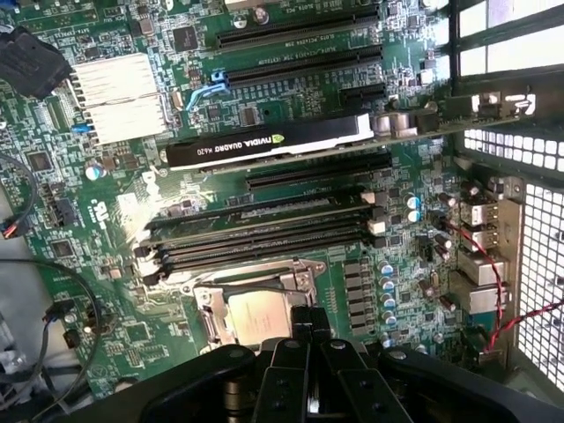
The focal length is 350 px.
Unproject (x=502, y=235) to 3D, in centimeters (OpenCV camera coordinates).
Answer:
(13.8, 1.3, 21.4)

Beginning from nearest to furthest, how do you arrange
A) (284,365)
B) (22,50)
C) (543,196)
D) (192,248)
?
(284,365) < (22,50) < (543,196) < (192,248)

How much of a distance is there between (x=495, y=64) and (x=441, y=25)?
4.5 cm

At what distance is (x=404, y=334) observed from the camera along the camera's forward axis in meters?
0.261

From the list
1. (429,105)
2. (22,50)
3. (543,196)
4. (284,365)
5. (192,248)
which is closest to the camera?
(284,365)

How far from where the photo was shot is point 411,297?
250 mm

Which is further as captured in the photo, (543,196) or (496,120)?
(543,196)

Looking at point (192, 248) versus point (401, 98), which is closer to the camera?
point (401, 98)

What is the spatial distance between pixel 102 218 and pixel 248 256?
3.86 inches

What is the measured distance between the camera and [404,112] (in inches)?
6.25

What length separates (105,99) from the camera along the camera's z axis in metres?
0.193

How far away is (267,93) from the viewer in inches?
8.03

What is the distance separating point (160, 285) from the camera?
0.794 feet

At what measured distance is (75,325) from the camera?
25.1cm

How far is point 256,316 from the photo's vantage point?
0.243 metres

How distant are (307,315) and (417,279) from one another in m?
0.135

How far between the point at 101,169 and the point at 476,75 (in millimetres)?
222

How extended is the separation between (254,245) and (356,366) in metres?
0.144

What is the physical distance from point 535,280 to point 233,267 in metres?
0.182

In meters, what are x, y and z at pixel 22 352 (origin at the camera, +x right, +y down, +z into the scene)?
(-0.208, 0.110, 0.275)

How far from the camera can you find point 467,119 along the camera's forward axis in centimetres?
16.1

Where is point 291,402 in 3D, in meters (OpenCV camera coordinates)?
(0.002, 0.041, 0.075)

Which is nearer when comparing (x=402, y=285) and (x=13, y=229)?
(x=13, y=229)
